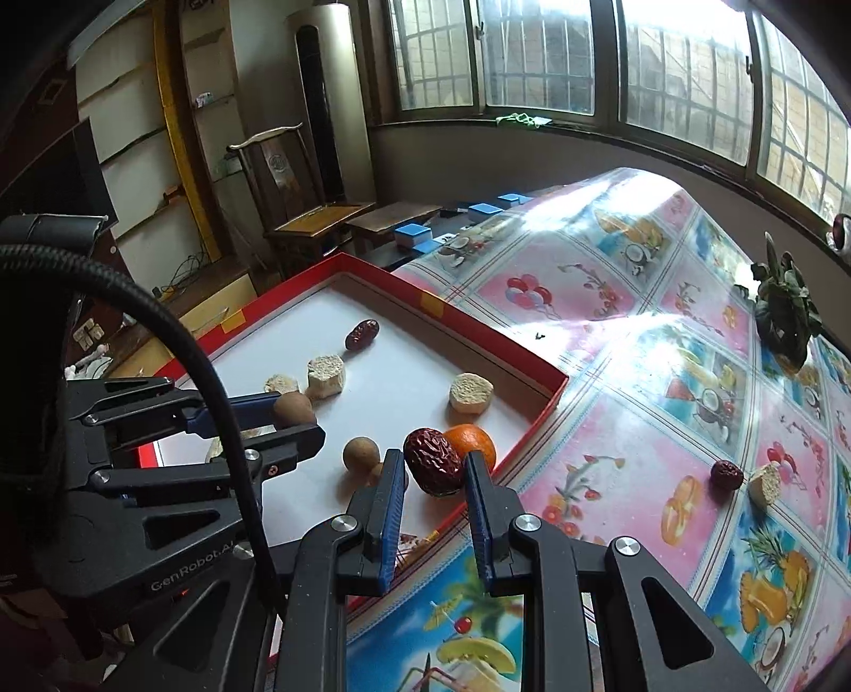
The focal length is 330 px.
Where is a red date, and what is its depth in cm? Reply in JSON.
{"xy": [365, 332], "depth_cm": 25.2}
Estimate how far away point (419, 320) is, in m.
0.28
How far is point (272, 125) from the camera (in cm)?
123.3
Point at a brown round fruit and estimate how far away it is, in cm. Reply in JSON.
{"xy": [361, 455], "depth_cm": 17.7}
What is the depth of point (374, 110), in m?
1.45
